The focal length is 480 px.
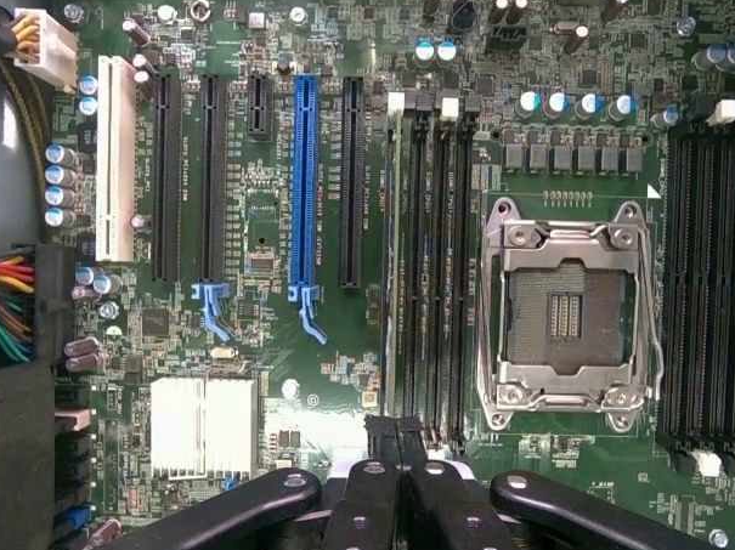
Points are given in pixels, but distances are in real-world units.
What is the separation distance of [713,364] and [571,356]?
63 millimetres

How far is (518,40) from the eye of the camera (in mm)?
201

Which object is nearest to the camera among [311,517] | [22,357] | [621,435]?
[311,517]

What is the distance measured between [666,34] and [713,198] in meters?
0.076

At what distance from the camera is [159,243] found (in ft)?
0.689

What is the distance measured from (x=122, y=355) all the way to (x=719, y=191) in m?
0.276

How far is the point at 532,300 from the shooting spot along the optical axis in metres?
0.209

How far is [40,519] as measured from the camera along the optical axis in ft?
0.612

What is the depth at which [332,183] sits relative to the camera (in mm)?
214

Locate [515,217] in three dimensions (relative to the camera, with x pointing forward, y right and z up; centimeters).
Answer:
(21.1, 6.6, 2.5)

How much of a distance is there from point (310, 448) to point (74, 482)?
10.6 cm

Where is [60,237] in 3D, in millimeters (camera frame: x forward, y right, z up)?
(215, -138, 17)

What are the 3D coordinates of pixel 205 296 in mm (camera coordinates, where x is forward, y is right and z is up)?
(200, -67, -9)

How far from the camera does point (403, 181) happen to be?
8.34 inches

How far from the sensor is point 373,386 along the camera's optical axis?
21.4 cm

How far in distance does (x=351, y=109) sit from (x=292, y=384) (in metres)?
0.123

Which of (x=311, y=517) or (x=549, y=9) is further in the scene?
(x=549, y=9)

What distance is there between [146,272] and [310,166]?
0.088 meters

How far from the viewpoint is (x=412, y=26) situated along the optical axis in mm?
212

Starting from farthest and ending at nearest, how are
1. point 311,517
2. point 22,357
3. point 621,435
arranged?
point 621,435 → point 22,357 → point 311,517

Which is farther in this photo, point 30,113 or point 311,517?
point 30,113

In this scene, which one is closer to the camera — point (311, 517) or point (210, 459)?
point (311, 517)

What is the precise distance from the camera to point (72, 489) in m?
0.209
